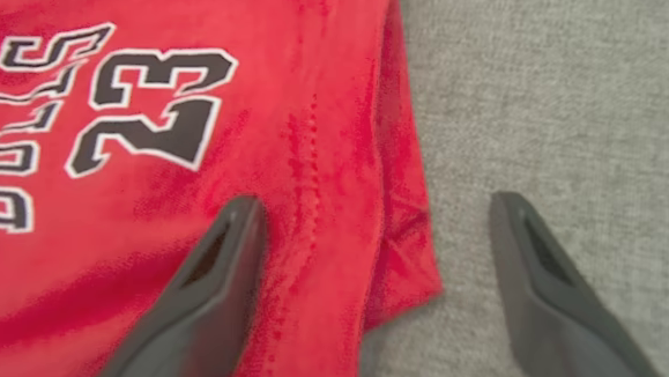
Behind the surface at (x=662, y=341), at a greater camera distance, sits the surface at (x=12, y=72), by 5 centimetres.
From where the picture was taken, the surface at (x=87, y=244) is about 10 centimetres away.
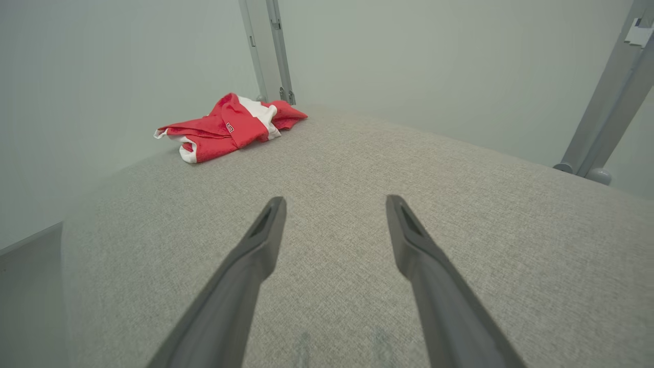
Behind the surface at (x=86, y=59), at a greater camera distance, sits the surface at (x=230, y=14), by 20 centimetres.
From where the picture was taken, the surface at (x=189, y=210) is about 31 centimetres away.
